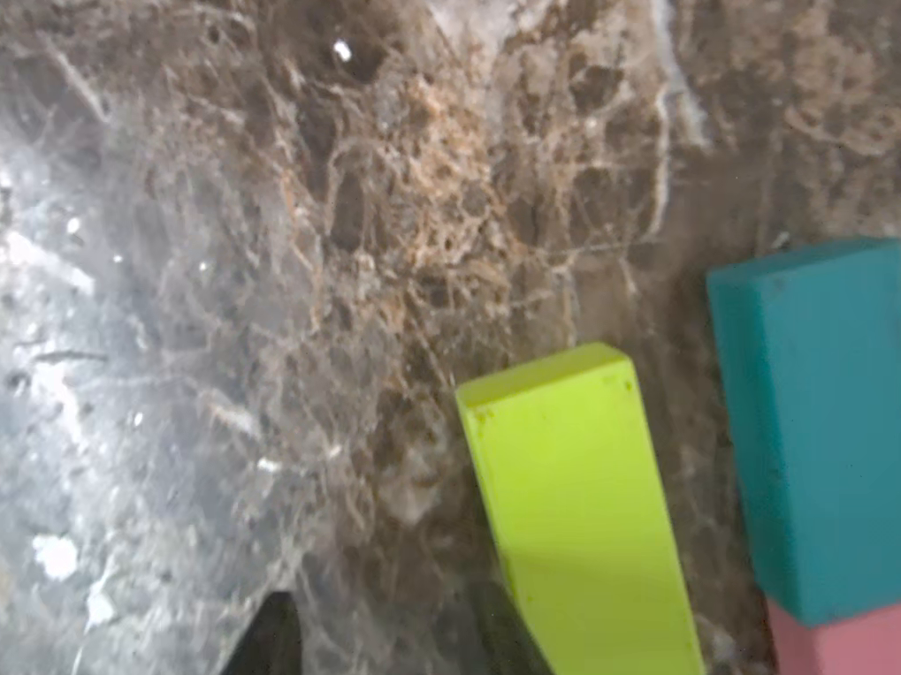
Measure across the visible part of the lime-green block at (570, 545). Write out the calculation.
Real span ≈ 3.1 cm
Edge pixels: (500, 563), (669, 520)
Span in the image = √((669 − 500)² + (563 − 520)²) = 174 px
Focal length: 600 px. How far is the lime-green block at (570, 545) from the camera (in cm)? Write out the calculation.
Distance from the camera = focal length × real span / span in the image = 600 × 3.1 / 174 = 10.7 cm
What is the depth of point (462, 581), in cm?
11.9
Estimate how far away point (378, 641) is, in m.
0.119
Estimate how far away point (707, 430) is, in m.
0.118
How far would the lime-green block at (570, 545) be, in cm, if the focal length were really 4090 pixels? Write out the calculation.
Distance from the camera = focal length × real span / span in the image = 4090 × 3.1 / 174 = 72.9 cm
